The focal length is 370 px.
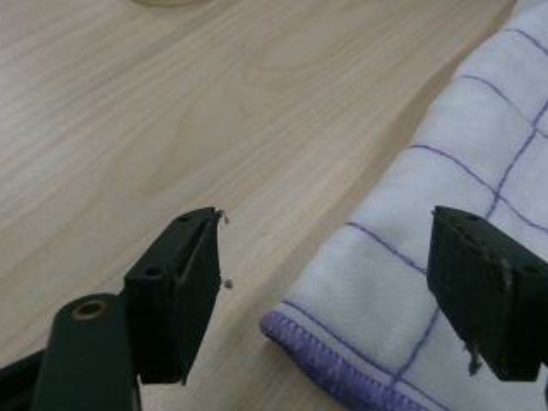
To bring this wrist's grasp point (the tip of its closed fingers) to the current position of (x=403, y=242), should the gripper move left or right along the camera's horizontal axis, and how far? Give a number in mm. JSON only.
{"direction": "right", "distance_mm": 31}

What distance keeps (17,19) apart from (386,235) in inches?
8.91

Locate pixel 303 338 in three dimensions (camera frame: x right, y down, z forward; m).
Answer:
(0.010, 0.042, 0.118)

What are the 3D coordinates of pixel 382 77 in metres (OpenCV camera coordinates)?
(0.056, -0.066, 0.187)

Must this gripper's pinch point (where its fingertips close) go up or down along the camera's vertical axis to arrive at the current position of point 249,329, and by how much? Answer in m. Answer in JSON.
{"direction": "down", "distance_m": 0.036}

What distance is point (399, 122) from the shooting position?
17.2cm

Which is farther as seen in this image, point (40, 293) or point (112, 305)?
point (40, 293)

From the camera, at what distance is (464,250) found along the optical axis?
0.081 metres

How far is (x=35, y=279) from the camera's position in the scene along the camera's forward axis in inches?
5.33

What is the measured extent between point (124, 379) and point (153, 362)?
17mm

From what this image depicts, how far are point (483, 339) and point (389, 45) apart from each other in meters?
0.172

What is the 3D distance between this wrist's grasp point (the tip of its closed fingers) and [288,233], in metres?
0.035

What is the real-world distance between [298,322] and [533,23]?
20.6 centimetres

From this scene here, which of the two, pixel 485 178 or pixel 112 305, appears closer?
pixel 112 305

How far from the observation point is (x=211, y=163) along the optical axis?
0.161 m

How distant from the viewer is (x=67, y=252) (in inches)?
5.54

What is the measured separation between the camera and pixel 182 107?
0.177m

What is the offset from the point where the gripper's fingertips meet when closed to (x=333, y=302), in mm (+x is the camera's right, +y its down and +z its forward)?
(3, 26, 11)

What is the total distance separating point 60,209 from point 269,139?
0.089 m

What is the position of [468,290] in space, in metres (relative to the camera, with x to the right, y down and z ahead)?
(0.043, 0.019, 0.080)

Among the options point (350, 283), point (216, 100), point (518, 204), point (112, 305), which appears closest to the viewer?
point (112, 305)

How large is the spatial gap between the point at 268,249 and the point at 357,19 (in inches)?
5.93

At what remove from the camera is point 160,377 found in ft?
0.222

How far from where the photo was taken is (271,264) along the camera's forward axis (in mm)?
138

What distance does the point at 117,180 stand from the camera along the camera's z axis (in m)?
0.157

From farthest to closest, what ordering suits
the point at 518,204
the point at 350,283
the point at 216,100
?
1. the point at 216,100
2. the point at 518,204
3. the point at 350,283

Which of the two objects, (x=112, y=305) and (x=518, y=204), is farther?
(x=518, y=204)
